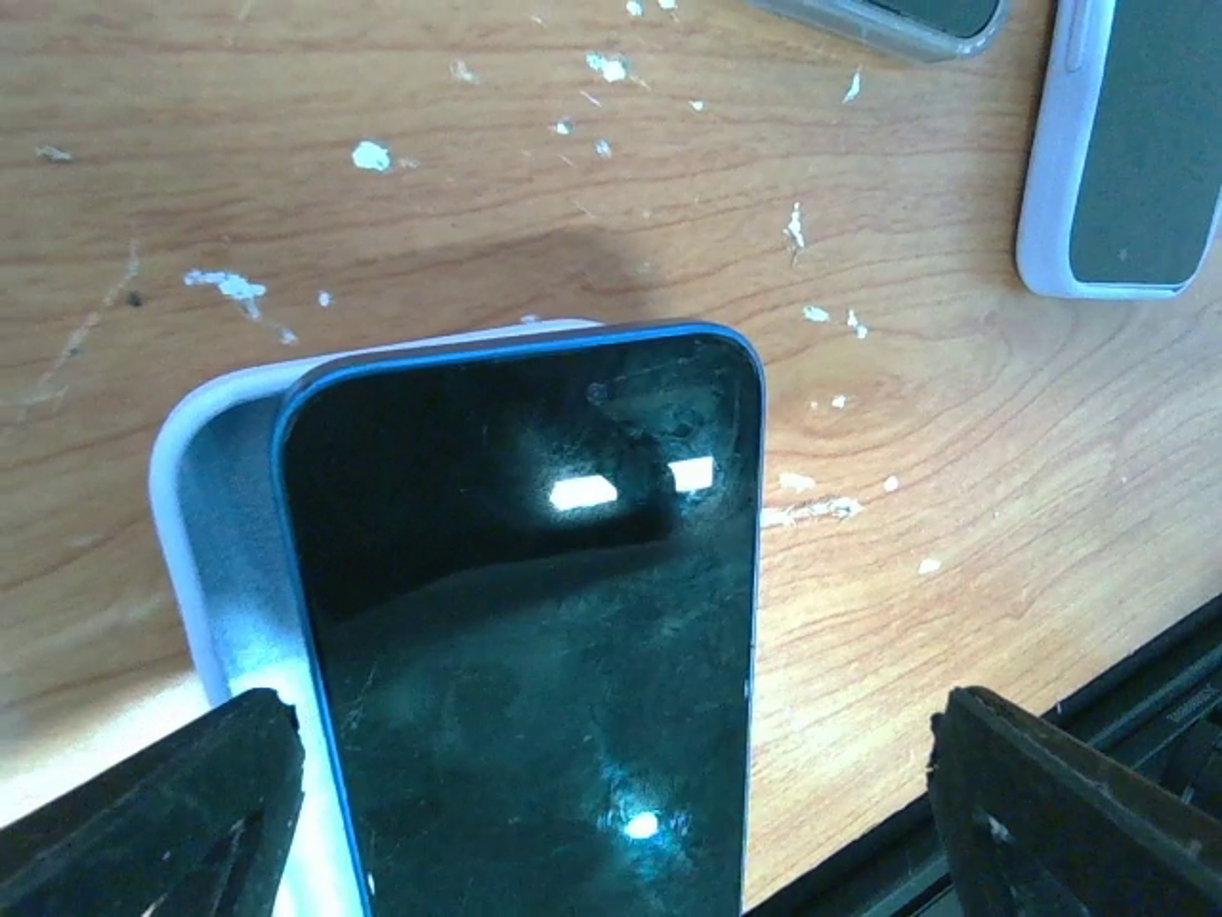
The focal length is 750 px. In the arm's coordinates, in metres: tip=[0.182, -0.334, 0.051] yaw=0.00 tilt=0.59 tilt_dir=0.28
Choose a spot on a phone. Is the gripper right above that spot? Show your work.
Phone: at (524, 516)
Spot straight below the gripper: (536, 658)
Error right in the image ≈ -0.002 m
Error up in the image ≈ 0.024 m
Image right, in the arm's axes = (cos(yaw), sin(yaw)) = (cos(0.00), sin(0.00)) = (1.000, 0.000)
Image up, in the arm's axes = (-sin(yaw), cos(yaw)) = (0.000, 1.000)
Move = error right × image right + error up × image up = -0.002 × (1.000, 0.000) + 0.024 × (0.000, 1.000) = (-0.002, 0.024) m
Target = tip + move = (0.182, -0.334) + (-0.002, 0.024) = (0.180, -0.310) m
Length of the move = √((-0.002)² + 0.024²) = 0.024 m
Lined up (within 0.02 m)? 0.024 ≥ 0.02, so no
